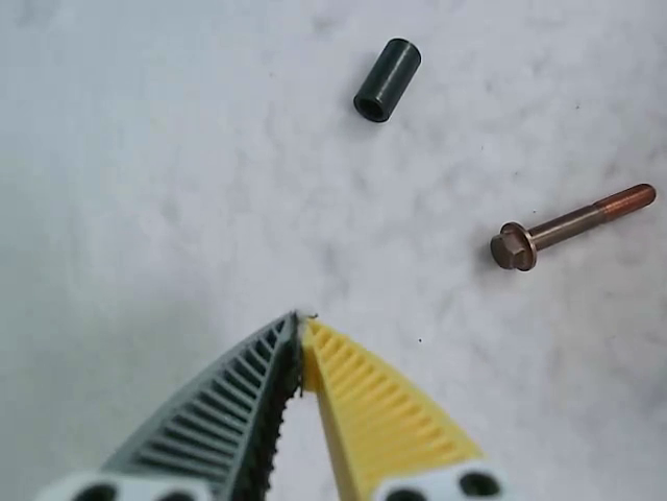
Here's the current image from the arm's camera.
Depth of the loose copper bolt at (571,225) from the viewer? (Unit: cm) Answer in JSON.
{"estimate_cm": 17.5}
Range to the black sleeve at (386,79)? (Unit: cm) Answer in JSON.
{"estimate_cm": 18.9}
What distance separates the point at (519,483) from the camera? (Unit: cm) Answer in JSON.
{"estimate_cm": 16.6}
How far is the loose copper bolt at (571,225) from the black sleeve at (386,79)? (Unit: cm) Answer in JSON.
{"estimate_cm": 9.0}
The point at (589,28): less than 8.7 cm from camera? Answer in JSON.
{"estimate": false}
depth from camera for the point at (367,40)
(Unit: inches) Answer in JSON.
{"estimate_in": 8.1}
